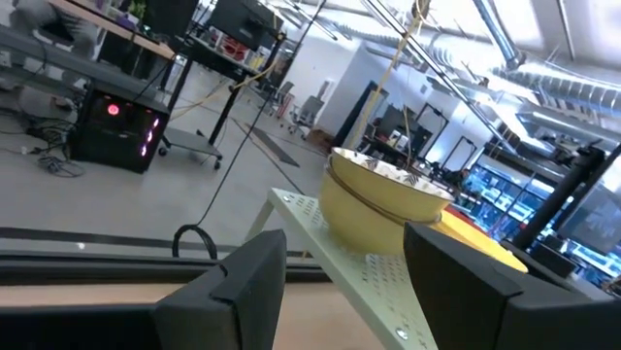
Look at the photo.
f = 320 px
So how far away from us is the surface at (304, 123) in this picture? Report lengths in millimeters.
About 4864 mm from the camera.

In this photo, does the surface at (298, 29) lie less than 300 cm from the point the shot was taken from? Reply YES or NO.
NO

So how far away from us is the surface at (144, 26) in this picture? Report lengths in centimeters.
Estimated at 211.0 cm.

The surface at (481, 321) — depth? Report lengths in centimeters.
Roughly 6.4 cm from the viewpoint.

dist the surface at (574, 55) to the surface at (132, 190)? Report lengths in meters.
roughly 4.279 m

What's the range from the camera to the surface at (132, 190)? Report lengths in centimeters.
I'd say 193.2 cm.

